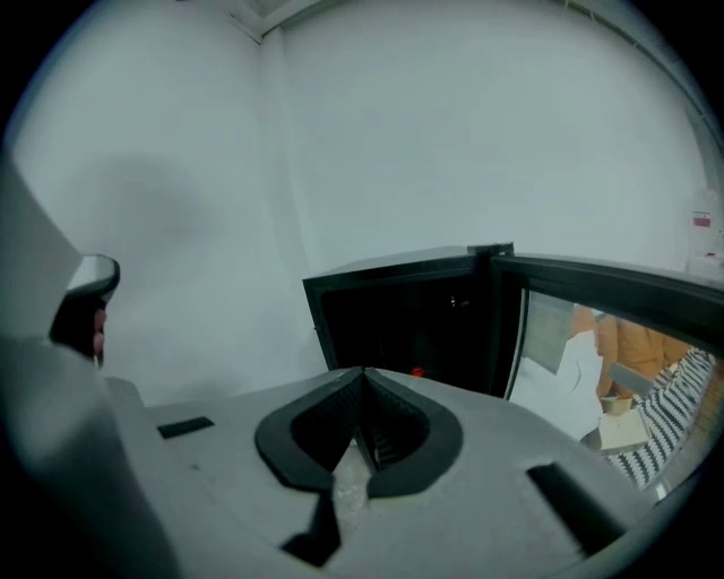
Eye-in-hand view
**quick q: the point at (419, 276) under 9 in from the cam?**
no

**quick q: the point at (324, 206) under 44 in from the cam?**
yes

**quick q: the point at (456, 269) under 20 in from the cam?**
yes

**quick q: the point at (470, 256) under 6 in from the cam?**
no

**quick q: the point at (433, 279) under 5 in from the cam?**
no

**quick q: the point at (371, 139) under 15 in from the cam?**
no

